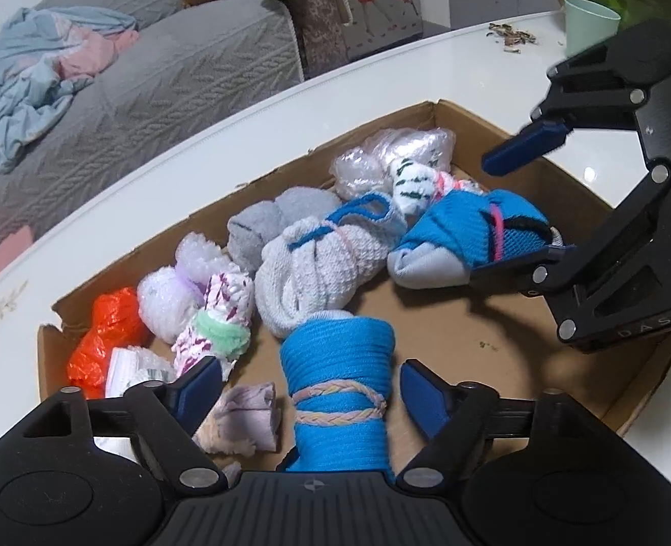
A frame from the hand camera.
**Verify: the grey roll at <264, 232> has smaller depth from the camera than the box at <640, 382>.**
no

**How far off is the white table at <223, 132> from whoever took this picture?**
34.5 cm from the camera.

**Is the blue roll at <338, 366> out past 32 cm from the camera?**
no

